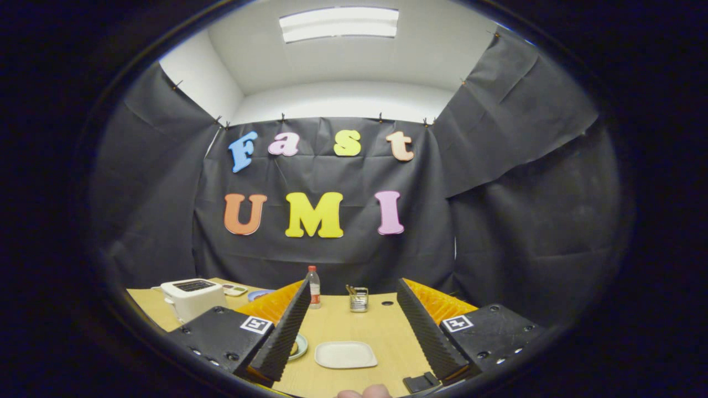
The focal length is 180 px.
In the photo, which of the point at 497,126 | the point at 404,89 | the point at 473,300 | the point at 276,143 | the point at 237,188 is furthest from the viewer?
the point at 404,89

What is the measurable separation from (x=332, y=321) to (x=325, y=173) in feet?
3.163

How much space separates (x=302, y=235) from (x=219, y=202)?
666mm

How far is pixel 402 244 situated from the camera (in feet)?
3.489

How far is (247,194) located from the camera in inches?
40.20

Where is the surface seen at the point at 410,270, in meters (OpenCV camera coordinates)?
(0.322, 0.486, 1.009)

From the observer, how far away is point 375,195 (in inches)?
44.43

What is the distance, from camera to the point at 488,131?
660mm

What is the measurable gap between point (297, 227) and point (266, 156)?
62.7 centimetres

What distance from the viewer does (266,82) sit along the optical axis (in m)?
1.442

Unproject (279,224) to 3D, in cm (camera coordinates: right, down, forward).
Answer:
(-48.9, 15.4, 101.1)

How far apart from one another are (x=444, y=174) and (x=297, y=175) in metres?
1.009

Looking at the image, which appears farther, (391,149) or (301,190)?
(391,149)

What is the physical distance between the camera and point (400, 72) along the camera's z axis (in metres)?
1.533

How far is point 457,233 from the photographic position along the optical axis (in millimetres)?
999

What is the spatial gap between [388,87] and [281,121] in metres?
1.345

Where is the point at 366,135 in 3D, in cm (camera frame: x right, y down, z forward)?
(5.8, -57.1, 124.7)

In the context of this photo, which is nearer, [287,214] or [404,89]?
[287,214]

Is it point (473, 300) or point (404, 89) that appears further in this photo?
point (404, 89)

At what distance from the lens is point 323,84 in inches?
63.53

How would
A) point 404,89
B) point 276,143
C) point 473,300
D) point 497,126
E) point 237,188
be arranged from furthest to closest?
point 404,89 → point 276,143 → point 237,188 → point 473,300 → point 497,126

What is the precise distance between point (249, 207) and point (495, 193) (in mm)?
1420

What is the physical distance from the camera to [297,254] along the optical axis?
38.20 inches
